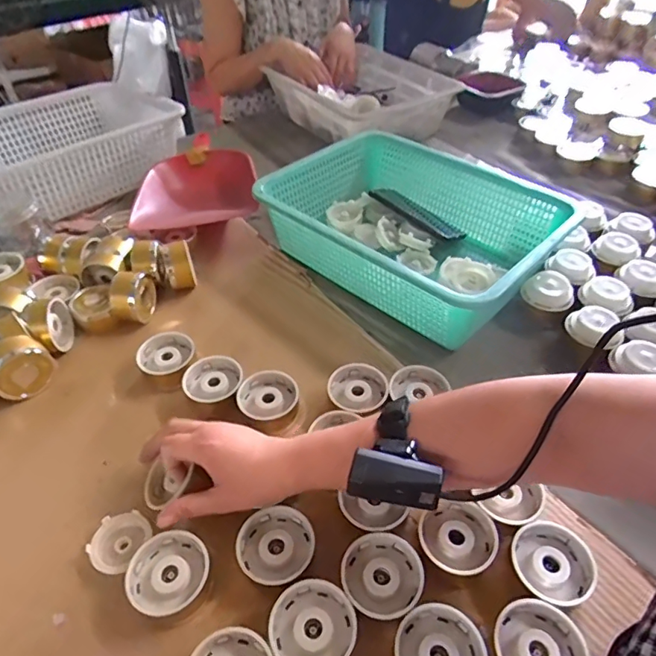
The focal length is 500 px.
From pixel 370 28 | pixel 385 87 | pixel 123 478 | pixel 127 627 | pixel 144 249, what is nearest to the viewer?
pixel 127 627

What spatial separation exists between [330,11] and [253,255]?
675mm

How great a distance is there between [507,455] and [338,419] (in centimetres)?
19.7

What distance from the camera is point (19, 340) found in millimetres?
578

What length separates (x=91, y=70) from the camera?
7.345 ft

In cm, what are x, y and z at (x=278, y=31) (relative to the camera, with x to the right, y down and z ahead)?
(-10.6, -63.3, 106.0)

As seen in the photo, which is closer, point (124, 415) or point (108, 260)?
point (124, 415)

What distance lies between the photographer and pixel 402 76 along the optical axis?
971 mm

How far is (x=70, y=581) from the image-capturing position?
442 mm

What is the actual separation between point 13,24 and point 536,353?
146.0 centimetres

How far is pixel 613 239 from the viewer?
0.681 metres

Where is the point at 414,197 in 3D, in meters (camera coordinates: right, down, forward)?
(0.137, -0.209, 0.791)

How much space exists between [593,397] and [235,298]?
19.57 inches

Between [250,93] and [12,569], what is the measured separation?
1063 millimetres

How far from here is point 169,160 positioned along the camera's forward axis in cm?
87.0

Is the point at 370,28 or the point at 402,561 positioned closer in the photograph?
the point at 402,561

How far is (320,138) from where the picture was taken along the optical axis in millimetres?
988

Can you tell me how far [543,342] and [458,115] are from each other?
502 mm

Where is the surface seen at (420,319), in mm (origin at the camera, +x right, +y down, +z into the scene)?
(118, -11, 633)

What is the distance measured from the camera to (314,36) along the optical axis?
43.24 inches

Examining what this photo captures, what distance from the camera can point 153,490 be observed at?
0.476 m

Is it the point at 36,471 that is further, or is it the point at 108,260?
the point at 108,260

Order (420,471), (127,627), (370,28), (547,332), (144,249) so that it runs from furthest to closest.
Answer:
(370,28), (144,249), (547,332), (127,627), (420,471)
